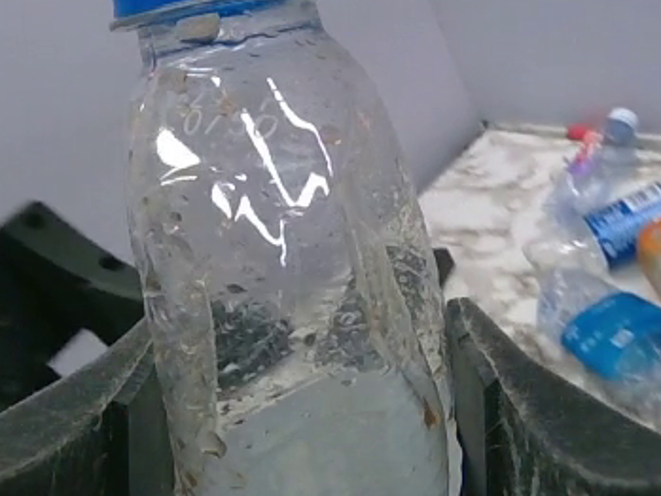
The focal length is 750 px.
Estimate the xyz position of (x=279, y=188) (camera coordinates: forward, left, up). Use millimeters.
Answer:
(98, 7, 8)

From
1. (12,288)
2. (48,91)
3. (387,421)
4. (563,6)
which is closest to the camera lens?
(387,421)

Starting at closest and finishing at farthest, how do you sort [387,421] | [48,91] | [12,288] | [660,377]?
[387,421] < [12,288] < [660,377] < [48,91]

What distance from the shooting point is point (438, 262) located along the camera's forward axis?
0.799m

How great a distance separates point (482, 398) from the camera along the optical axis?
0.095 meters

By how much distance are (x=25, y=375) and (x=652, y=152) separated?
28.77 inches

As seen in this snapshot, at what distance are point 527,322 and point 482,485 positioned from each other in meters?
0.625

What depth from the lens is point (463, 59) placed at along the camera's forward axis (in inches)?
38.88

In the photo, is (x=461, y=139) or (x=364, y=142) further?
(x=461, y=139)

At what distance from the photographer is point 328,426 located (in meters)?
0.101

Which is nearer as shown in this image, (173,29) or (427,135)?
(173,29)

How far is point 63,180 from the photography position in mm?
737

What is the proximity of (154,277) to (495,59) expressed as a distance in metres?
0.903

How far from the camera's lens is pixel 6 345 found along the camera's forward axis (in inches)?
10.11

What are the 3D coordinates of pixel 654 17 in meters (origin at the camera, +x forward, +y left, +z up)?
(0.724, -0.327, 0.232)

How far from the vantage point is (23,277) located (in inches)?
10.71

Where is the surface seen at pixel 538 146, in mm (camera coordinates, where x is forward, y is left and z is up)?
(907, -259, 126)

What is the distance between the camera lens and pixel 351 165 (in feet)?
0.334

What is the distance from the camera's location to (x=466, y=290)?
0.769m

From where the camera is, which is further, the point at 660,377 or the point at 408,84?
the point at 408,84

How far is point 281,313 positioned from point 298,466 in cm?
2.1

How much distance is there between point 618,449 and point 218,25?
7.2 cm
